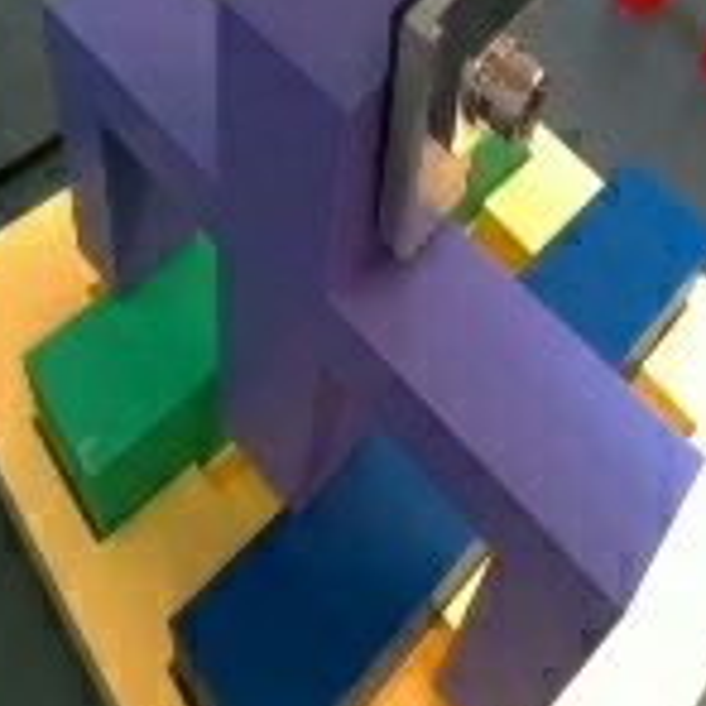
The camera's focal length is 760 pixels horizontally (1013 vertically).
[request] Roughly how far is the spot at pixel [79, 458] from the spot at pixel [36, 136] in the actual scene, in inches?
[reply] 7.5 inches
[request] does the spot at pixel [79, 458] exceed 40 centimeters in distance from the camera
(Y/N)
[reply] N
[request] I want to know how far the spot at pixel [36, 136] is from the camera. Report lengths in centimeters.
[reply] 33.7 centimeters
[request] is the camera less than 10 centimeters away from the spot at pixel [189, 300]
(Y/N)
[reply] N
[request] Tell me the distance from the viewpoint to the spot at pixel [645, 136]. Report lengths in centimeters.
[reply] 40.7 centimeters
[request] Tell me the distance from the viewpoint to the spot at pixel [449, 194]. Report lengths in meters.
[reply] 0.138 meters
